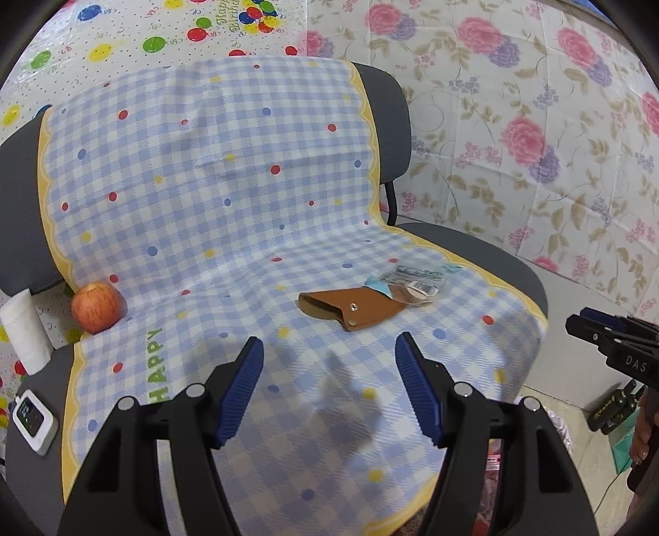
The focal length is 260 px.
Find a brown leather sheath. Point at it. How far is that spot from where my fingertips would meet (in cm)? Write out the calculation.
Where the fingertips would meet: pixel (328, 344), depth ≈ 13.1 cm
Brown leather sheath: pixel (360, 308), depth ≈ 25.4 cm
Forward = object depth - fingertip depth = 25.4 - 13.1 = 12.3 cm
Right of the fingertips ≈ 3.2 cm
Down from the fingertips ≈ -0.5 cm
Straight-line distance = sqrt(forward^2 + right^2 + down^2) = sqrt(12.3^2 + 3.2^2 + (-0.5)^2) = 12.7 cm
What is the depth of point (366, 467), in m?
0.147
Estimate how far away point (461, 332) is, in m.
0.239
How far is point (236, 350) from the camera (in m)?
0.215
